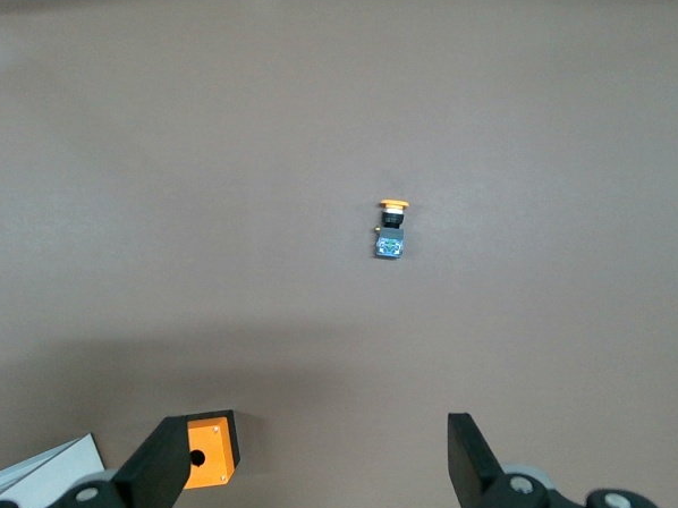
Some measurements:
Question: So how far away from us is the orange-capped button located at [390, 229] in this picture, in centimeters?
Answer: ~59 centimeters

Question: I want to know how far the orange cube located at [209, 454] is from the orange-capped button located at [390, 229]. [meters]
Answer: ~0.38 meters

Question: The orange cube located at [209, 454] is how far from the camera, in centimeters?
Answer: ~56 centimeters

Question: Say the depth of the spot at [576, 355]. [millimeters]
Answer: ~609 millimeters

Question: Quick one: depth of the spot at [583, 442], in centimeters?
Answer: ~61 centimeters

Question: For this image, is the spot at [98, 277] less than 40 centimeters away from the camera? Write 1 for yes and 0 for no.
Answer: 0

